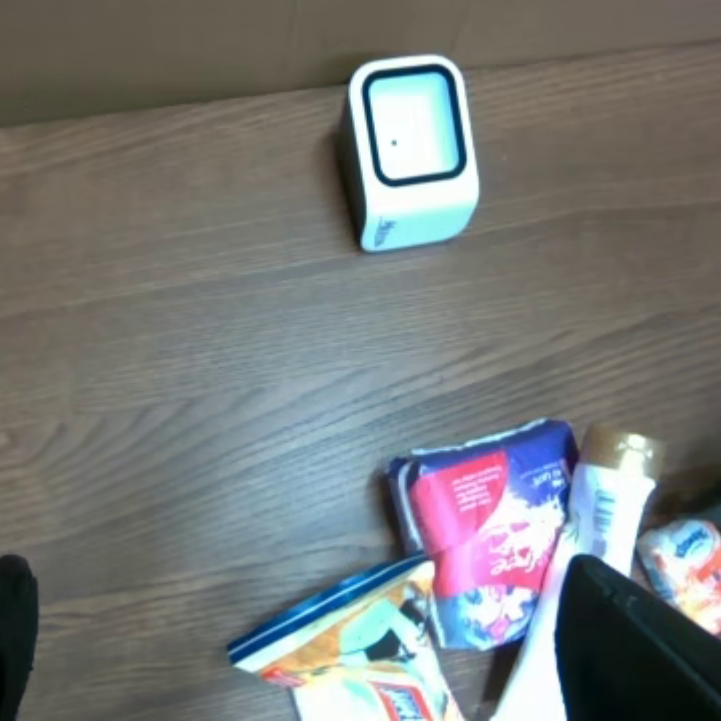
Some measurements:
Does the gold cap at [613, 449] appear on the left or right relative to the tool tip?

right

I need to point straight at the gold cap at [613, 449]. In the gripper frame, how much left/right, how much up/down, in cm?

right: 20.7 cm, then down: 15.6 cm

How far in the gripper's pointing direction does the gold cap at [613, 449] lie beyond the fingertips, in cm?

27.1 cm

